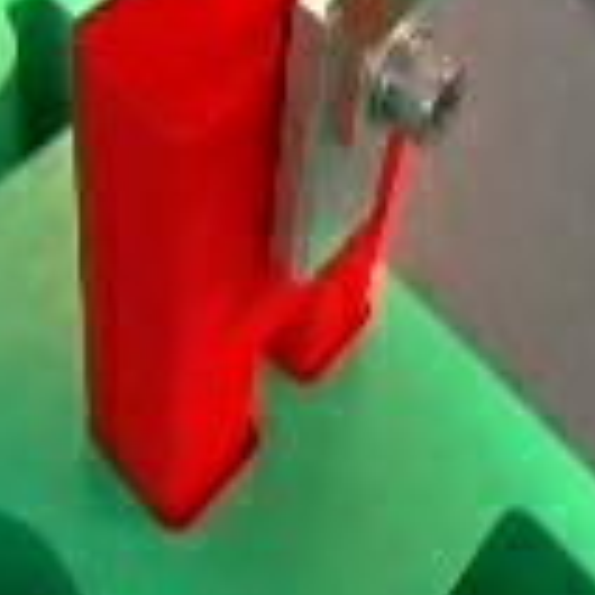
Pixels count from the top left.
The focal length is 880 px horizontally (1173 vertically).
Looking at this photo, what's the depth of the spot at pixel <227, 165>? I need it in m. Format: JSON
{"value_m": 0.124}
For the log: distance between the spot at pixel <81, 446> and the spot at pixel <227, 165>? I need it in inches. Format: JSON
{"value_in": 2.6}
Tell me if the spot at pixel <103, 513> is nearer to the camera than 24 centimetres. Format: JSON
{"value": true}
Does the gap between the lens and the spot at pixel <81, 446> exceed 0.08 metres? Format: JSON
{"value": true}
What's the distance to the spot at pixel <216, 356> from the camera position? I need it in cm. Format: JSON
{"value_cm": 14.8}
